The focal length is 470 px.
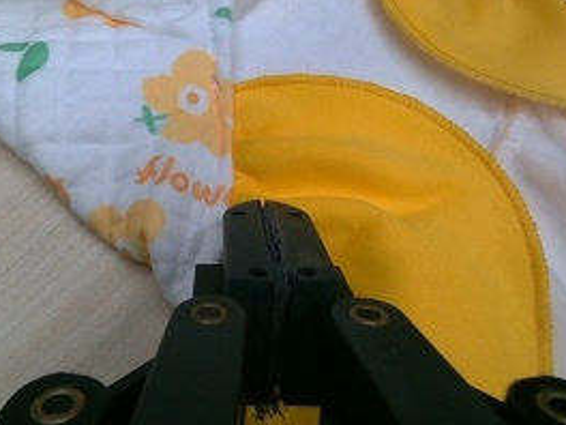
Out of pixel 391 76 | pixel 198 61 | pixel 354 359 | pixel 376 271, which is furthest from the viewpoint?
pixel 391 76

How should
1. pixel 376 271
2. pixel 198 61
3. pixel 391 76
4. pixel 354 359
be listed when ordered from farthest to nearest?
pixel 391 76 > pixel 198 61 > pixel 376 271 > pixel 354 359

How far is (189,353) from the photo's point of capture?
0.200 ft

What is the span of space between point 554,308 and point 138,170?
0.368 ft

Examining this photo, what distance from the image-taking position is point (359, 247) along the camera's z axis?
0.102 metres

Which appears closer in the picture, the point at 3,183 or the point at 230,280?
the point at 230,280

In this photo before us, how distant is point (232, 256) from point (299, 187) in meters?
0.035

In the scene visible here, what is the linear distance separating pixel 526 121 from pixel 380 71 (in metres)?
0.047

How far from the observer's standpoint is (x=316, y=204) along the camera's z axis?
0.353ft

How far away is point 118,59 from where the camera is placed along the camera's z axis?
0.120m

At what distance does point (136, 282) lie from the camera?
0.105m

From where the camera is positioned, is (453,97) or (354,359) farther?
(453,97)

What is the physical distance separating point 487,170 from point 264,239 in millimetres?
66

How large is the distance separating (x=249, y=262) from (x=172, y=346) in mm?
23

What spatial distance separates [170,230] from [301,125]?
0.149ft

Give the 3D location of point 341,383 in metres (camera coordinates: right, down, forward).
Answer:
(0.009, 0.025, 0.071)

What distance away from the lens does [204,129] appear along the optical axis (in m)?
0.105

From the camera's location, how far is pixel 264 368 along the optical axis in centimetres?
7.9

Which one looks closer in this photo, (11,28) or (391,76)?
(11,28)

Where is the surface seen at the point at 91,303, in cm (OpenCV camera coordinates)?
(-4.4, 2.1, 10.2)

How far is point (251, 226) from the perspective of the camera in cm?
9.2

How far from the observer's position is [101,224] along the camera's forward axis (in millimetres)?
107

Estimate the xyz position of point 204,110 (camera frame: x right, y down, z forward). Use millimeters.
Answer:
(-19, -25, 112)
